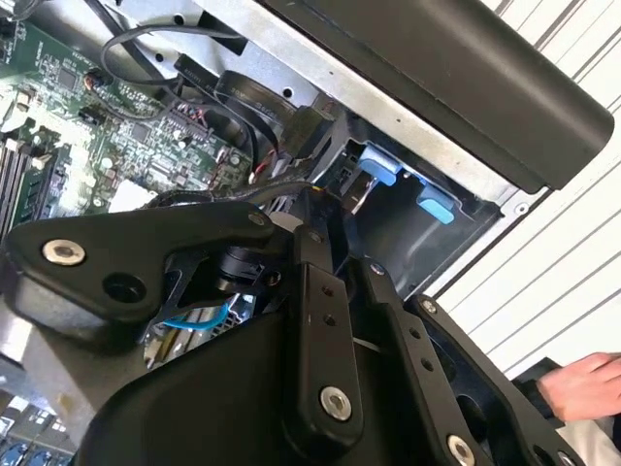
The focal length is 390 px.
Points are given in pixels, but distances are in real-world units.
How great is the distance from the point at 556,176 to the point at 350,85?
0.082 metres

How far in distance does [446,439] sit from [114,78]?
305mm

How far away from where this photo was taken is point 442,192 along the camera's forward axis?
0.163 metres

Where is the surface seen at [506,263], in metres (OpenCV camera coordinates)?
(0.184, 0.030, 0.357)

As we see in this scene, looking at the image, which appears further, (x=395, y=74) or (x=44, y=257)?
(x=395, y=74)

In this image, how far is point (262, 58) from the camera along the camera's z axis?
0.628 ft

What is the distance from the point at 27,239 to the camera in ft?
0.218

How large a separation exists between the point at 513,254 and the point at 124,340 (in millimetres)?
360

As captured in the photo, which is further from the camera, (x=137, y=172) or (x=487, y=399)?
(x=137, y=172)

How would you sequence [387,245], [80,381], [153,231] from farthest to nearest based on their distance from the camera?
1. [387,245]
2. [153,231]
3. [80,381]

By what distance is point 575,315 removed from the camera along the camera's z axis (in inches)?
15.22

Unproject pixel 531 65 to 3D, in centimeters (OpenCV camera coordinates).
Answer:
(7.4, -5.5, 12.7)

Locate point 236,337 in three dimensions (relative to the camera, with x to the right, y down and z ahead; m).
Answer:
(-0.015, 0.022, 0.079)

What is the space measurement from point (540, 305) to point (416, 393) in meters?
0.371

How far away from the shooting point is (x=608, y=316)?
38.8 cm

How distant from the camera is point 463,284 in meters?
0.373

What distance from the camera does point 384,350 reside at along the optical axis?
94mm

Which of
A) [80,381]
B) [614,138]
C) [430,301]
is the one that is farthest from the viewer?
[614,138]

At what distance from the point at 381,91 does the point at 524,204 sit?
0.072 meters

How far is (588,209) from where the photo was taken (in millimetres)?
322

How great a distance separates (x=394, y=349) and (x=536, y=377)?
2.170ft

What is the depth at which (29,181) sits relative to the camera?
298 mm

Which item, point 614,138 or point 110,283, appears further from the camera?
point 614,138
